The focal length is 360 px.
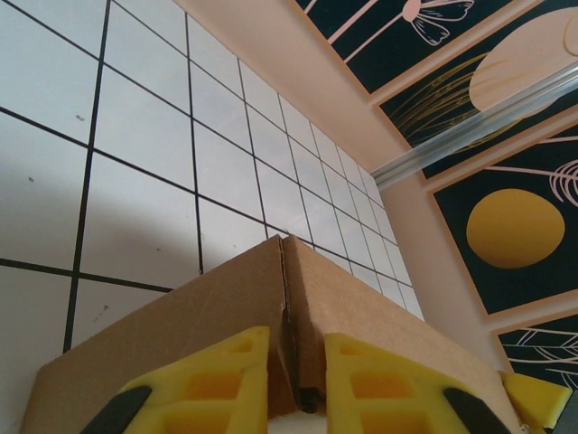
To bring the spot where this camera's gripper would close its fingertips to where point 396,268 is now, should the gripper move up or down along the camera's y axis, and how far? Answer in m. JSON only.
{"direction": "down", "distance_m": 0.069}

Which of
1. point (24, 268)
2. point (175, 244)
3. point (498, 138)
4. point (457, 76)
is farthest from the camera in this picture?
point (498, 138)

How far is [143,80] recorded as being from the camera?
34.5cm

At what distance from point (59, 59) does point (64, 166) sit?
99 mm

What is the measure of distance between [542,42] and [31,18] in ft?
2.732

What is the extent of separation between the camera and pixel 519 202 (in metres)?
0.768

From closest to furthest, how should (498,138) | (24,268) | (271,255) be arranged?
1. (271,255)
2. (24,268)
3. (498,138)

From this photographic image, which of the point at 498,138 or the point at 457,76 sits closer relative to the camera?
the point at 457,76

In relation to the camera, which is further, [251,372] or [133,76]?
[133,76]

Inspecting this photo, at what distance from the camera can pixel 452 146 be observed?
87.8 centimetres

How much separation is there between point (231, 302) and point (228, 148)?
32.9cm

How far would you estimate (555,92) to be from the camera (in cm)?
77.3

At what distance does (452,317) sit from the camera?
2.524 ft

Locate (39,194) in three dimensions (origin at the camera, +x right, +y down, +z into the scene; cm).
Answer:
(-15.3, -1.5, 21.8)

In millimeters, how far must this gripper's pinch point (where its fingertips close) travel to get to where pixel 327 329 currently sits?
11

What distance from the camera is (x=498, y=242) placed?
769 mm

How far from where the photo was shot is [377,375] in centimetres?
7.2

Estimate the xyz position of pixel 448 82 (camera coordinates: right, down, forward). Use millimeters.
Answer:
(336, -284, 740)

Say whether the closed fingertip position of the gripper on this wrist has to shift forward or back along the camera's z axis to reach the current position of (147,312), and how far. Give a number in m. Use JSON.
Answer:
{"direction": "forward", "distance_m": 0.046}

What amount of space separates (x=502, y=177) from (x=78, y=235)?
33.61 inches

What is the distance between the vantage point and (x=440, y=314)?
784 mm

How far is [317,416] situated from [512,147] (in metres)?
0.908

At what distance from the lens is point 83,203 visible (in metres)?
0.239

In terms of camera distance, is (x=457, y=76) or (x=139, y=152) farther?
(x=457, y=76)

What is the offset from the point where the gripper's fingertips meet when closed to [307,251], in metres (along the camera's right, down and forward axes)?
(0.005, -0.024, 0.020)

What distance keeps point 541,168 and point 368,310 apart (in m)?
0.829

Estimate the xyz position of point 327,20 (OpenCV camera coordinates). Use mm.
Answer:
(65, -320, 572)
